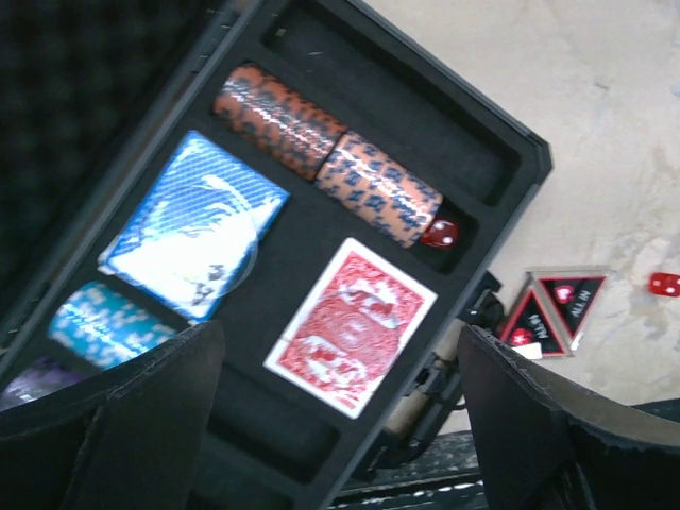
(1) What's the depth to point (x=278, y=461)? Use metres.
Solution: Approximately 0.290 metres.
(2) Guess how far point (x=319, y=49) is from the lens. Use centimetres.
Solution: 29.4 centimetres, roughly.
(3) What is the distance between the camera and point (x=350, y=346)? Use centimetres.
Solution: Maybe 27.1 centimetres.
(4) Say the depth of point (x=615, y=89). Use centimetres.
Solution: Roughly 34.4 centimetres.
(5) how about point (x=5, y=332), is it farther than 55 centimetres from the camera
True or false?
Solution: False
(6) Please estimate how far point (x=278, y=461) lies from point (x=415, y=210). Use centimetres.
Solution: 17.8 centimetres
